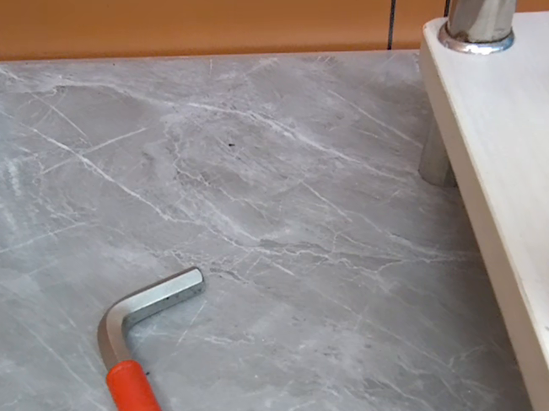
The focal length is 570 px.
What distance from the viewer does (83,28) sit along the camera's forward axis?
456 millimetres

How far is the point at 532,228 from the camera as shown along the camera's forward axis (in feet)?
0.539

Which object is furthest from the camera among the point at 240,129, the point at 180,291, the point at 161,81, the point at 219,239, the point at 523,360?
the point at 161,81

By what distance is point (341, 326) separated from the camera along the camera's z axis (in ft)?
0.741

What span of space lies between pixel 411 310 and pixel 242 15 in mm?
283

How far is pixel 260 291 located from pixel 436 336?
7.6cm

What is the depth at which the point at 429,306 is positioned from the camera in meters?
0.231

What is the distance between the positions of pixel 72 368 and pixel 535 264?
0.171 meters

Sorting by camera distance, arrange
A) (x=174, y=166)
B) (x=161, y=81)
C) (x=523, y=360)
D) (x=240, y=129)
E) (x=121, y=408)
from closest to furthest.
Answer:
(x=523, y=360) < (x=121, y=408) < (x=174, y=166) < (x=240, y=129) < (x=161, y=81)

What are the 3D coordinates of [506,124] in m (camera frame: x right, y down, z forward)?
(0.081, -0.025, 0.206)

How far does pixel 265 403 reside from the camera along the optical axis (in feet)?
0.657

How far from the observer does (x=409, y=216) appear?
0.275m

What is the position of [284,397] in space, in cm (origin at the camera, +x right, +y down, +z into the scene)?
(0.4, 6.7, 20.1)

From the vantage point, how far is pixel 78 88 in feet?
1.279

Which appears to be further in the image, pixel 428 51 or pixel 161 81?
pixel 161 81

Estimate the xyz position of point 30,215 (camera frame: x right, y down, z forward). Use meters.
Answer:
(-0.125, 0.007, 0.293)

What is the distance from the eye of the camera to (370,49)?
450mm

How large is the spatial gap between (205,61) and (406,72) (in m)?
0.136

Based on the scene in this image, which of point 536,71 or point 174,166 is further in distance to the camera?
point 174,166

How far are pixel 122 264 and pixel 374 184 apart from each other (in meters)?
0.130

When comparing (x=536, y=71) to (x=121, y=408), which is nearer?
(x=121, y=408)

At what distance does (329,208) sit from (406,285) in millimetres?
59

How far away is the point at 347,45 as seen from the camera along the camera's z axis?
45.1 centimetres
